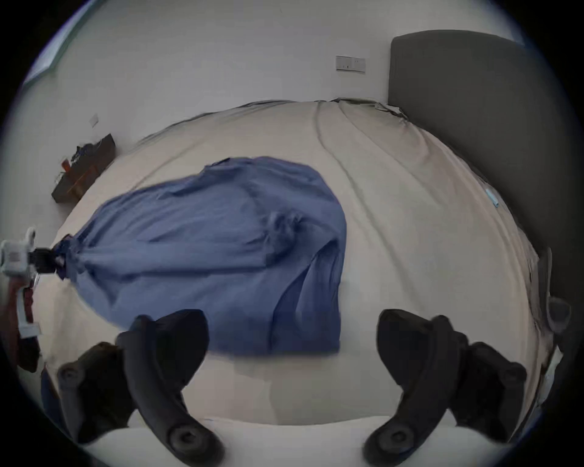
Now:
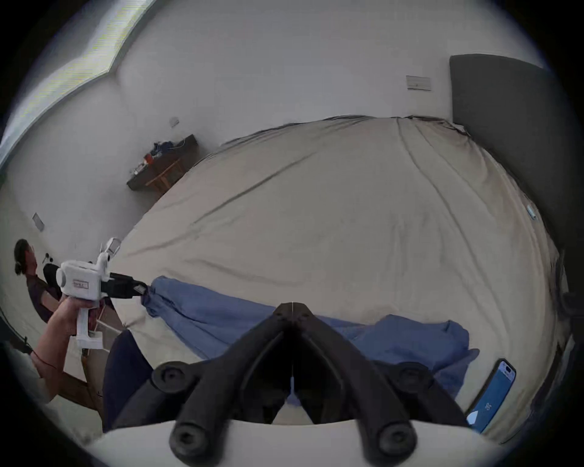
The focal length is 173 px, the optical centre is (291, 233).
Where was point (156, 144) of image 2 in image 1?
[78, 147]
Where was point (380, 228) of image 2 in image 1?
[227, 238]
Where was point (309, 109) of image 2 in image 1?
[224, 97]
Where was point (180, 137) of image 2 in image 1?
[98, 137]
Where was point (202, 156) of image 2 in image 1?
[117, 155]
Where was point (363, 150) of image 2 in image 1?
[258, 132]
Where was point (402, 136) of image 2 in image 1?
[318, 116]
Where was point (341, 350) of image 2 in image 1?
on the gripper
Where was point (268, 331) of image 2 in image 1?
on the gripper
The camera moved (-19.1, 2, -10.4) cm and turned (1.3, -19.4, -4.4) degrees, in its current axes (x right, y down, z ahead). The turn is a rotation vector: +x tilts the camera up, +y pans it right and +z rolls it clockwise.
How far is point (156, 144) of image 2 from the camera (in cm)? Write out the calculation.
Match in image 1: (78, 147)
Lens distortion: too large to triangulate
Depth by eye ~ 150.6 cm
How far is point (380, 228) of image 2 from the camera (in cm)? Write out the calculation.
Match in image 1: (227, 238)
Lens distortion: too large to triangulate
Depth by eye ~ 32.9 cm
